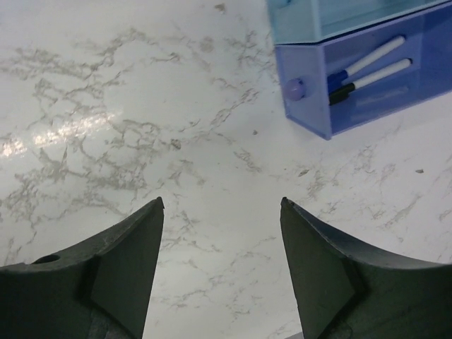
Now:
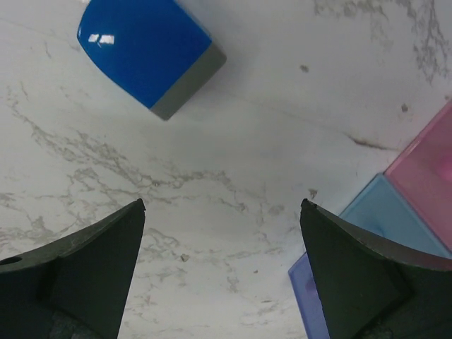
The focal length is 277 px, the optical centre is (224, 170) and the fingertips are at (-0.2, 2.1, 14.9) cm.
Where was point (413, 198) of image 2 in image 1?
out of view
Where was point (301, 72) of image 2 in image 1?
out of view
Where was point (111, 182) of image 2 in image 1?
[64, 85]
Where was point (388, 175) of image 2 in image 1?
out of view
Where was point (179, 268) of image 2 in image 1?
[182, 160]
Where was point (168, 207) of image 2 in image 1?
[120, 89]
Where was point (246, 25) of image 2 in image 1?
out of view
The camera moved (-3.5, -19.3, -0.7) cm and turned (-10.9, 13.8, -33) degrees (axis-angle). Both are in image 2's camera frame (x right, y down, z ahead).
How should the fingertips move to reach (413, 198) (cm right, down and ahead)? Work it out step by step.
In image 1: out of view, so can't triangulate
Depth by eye ≈ 18.8 cm
Right of the camera ≈ 13.0 cm
Down from the camera ≈ 2.0 cm
From the fingertips = (right, down, depth) − fingertips = (13.0, 2.0, 18.8) − (-0.2, 2.1, 14.9) = (13.2, -0.1, 3.9) cm
Between the fingers? no
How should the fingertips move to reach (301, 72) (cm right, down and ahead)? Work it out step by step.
In image 1: out of view, so can't triangulate
Depth by eye ≈ 15.1 cm
Right of the camera = (x − centre x) × depth / focal length = (301 − 224) × 15.1 / 277 = 4.2 cm
Down from the camera = (y − centre y) × depth / focal length = (72 − 170) × 15.1 / 277 = -5.3 cm
From the fingertips = (right, down, depth) − fingertips = (4.2, -5.3, 15.1) − (-0.2, 2.1, 14.9) = (4.4, -7.4, 0.2) cm
Between the fingers? no
